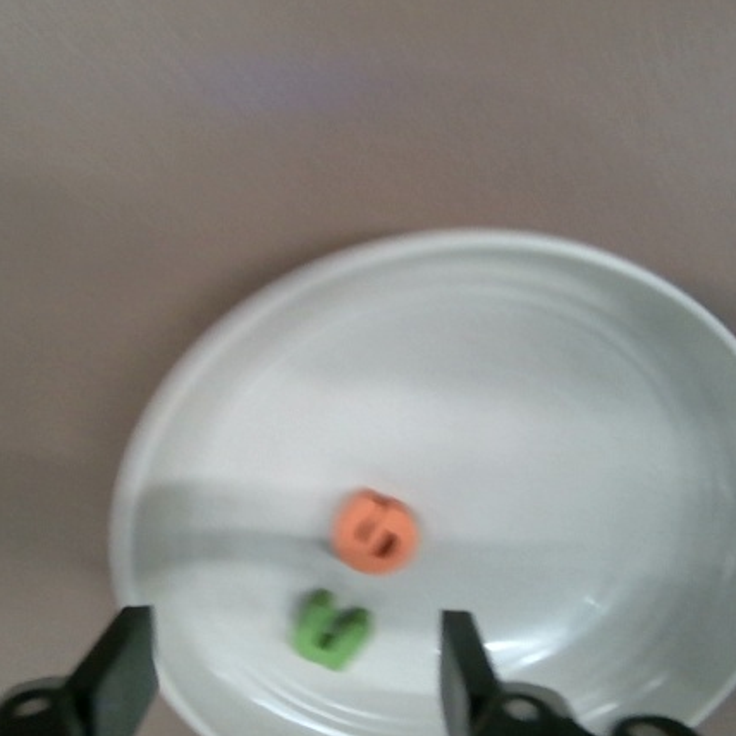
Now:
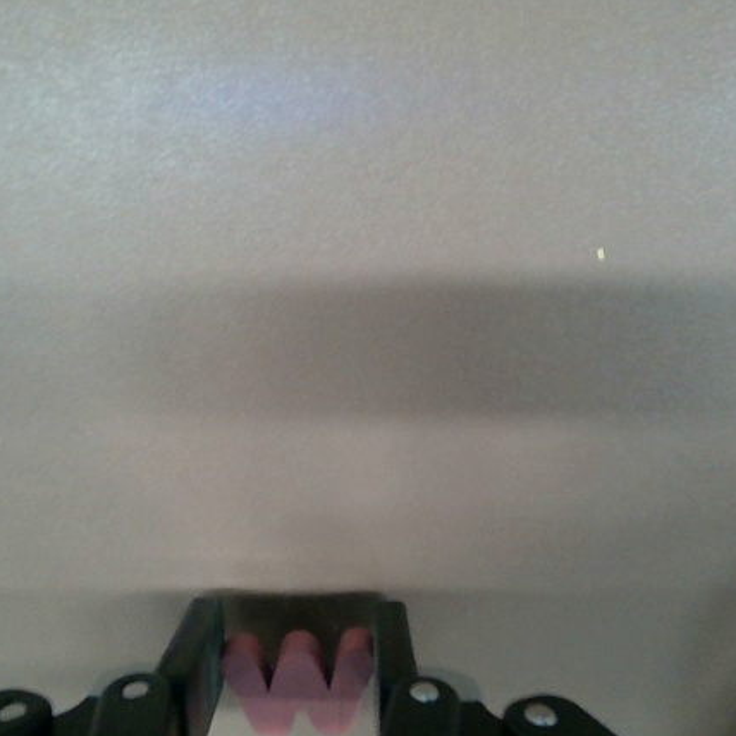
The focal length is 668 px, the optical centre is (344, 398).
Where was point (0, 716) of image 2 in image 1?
on the gripper
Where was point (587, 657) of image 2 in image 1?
out of view
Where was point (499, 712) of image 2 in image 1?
on the gripper
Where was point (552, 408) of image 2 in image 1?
out of view
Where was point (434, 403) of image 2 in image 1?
out of view
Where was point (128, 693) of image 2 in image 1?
on the gripper
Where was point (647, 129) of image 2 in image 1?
out of view
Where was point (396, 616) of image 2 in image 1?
on the gripper
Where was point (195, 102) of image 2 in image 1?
out of view
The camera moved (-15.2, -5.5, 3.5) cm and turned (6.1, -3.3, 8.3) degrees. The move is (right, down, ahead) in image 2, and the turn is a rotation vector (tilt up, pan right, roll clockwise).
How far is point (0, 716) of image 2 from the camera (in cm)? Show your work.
Same point in image 1: it moves with the camera, so can't triangulate
Depth ≈ 10.7 cm
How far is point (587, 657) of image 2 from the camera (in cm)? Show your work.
Same point in image 1: out of view, so can't triangulate
Depth ≈ 16.4 cm
